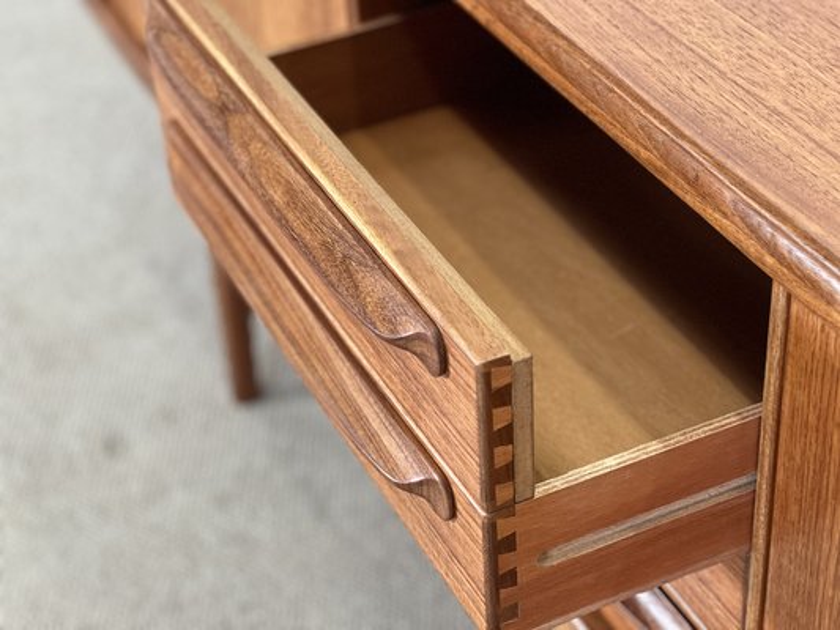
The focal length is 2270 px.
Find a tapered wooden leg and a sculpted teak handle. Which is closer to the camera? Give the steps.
Tapered wooden leg: at (235, 336), depth ≈ 229.2 cm
Sculpted teak handle: at (339, 364), depth ≈ 159.3 cm
Comparison: 159.3 < 229.2
Closer to the camera: sculpted teak handle
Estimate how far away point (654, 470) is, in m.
1.47
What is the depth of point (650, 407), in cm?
162.1
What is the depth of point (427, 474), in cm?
148.3
